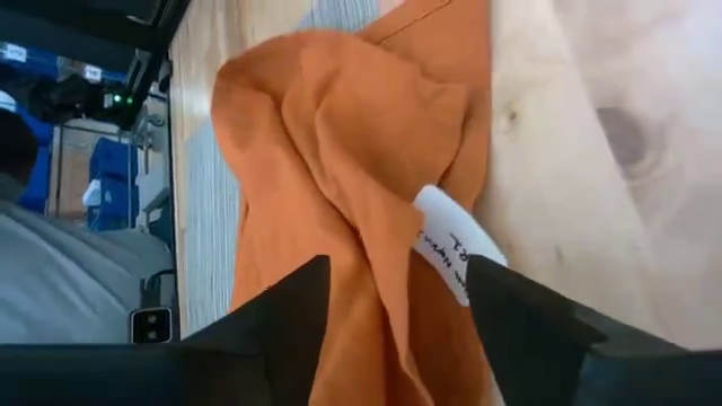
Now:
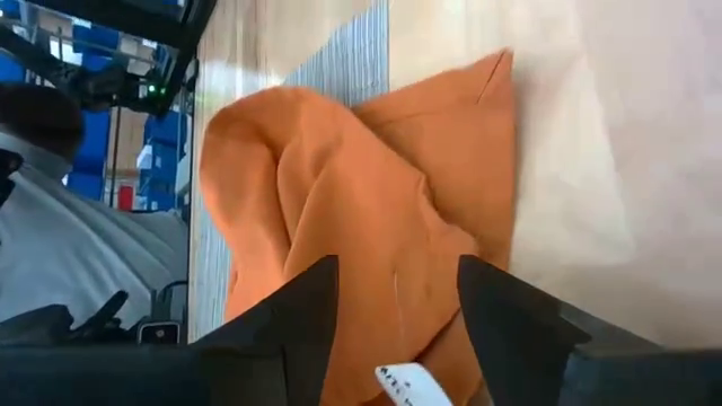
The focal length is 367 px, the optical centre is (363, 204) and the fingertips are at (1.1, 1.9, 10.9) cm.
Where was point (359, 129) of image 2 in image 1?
[361, 45]
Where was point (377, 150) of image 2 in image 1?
[379, 57]
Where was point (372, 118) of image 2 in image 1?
[370, 38]
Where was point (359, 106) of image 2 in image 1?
[357, 33]
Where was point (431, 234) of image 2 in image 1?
[429, 101]
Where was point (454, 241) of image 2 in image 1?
[447, 100]
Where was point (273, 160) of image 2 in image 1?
[275, 105]
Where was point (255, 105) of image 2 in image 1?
[260, 53]
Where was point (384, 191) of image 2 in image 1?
[386, 86]
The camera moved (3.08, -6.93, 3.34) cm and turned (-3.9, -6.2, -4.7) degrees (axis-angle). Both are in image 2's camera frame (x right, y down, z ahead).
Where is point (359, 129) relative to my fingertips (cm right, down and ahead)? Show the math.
Match in image 1: (361, 45)
Lens distortion: small
Without the rotation = (361, 45) rotated by (3.9, 6.2, 4.7) degrees = (416, 15)
Shift in y = 15 - 129 = -114 px
Pixels from centre = 15 - 204 = -189 px
Depth = (focal length * move down - pixels from centre * move ahead) / shift = (367 * (-6.93) - (-189) * 3.34) / (-114) = (-2543.31 - (-631.26)) / (-114) = -1912.05 / (-114) = 16.8 cm
Right of the camera = (x - centre x) * depth / focal length = (359 - 363) * 16.8 / 367 = -0.2 cm
Down from the camera = (y - centre y) * depth / focal length = (129 - 204) * 16.8 / 367 = -3.4 cm
From the fingertips = (right, down, depth) - fingertips = (-0.2, -3.4, 16.8) - (1.1, 1.9, 10.9) = (-1.3, -5.3, 5.9) cm
Between the fingers? no
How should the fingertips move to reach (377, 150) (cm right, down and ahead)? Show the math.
Match in image 1: (379, 57)
Lens distortion: small
Without the rotation = (379, 57) rotated by (3.9, 6.2, 4.7) degrees = (434, 29)
Shift in y = 29 - 150 = -121 px
Pixels from centre = 29 - 204 = -175 px
Depth = (focal length * move down - pixels from centre * move ahead) / shift = (367 * (-6.93) - (-175) * 3.34) / (-121) = (-2543.31 - (-584.5)) / (-121) = -1958.81 / (-121) = 16.2 cm
Right of the camera = (x - centre x) * depth / focal length = (377 - 363) * 16.2 / 367 = 0.6 cm
Down from the camera = (y - centre y) * depth / focal length = (150 - 204) * 16.2 / 367 = -2.4 cm
From the fingertips = (right, down, depth) - fingertips = (0.6, -2.4, 16.2) - (1.1, 1.9, 10.9) = (-0.5, -4.3, 5.3) cm
Between the fingers? no
